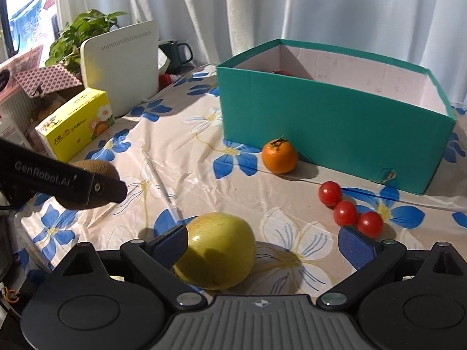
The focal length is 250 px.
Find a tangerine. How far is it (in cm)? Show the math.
Pixel: (280, 157)
Endpoints: (270, 140), (288, 172)
Size in pixels = √((288 − 270)² + (172 − 140)²) = 37 px
Real size ≈ 4.1 cm
Depth = focal length × real size / size in pixels = 250 × 4.1 / 37 = 27.7 cm
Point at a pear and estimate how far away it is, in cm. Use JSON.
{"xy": [216, 253], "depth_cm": 16.1}
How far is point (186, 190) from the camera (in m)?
0.273
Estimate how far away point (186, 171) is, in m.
0.298
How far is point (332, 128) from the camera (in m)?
0.259
